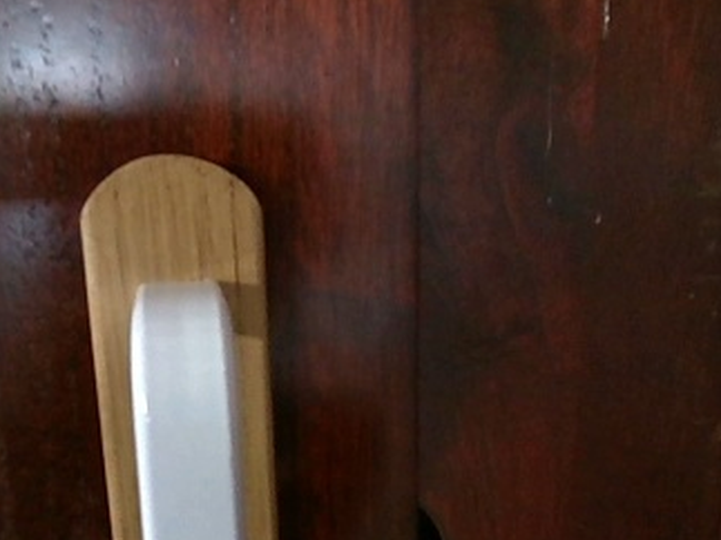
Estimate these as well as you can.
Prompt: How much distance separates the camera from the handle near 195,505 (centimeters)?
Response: The camera is 11.8 centimeters from the handle near 195,505.

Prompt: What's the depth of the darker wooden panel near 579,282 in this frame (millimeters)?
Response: I'd say 230 millimeters.

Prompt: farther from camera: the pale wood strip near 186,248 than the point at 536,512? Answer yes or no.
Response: No

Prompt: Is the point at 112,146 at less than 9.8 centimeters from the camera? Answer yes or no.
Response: No

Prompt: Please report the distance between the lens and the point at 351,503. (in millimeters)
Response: Roughly 153 millimeters.

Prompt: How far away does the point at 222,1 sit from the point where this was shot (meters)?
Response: About 0.141 meters.

